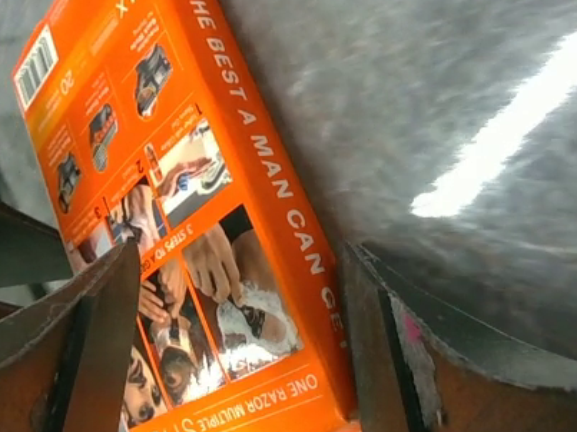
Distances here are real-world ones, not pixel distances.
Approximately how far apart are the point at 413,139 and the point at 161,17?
3.35 inches

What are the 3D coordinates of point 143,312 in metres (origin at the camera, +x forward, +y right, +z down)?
(0.181, -0.047, 0.031)

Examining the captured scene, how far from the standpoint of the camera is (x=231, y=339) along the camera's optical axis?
0.157 metres

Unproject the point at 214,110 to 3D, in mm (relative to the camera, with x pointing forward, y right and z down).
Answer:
(155, -21, -30)

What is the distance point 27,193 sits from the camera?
0.955 feet

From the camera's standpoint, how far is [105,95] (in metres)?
0.188

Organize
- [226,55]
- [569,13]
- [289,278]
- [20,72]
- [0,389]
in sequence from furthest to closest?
[20,72] > [226,55] > [289,278] > [569,13] > [0,389]

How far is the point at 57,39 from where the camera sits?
0.206 m

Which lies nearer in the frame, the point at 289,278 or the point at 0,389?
the point at 0,389

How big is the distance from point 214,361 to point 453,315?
0.084m

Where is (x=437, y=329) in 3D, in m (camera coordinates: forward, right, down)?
(0.091, 0.023, 0.018)

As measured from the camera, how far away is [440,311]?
101 mm

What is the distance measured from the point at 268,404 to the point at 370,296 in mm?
53

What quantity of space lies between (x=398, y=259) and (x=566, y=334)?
40 mm

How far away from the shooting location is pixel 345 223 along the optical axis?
0.156 meters

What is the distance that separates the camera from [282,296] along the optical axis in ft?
0.472

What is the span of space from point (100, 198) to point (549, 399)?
0.560 ft

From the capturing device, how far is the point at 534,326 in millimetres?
126

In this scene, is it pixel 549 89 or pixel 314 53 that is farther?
pixel 314 53

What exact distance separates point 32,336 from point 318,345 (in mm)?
73

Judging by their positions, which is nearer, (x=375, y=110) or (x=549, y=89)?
(x=549, y=89)

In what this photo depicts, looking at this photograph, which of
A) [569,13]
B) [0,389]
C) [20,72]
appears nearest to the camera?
[0,389]

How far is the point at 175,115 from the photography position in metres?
0.164
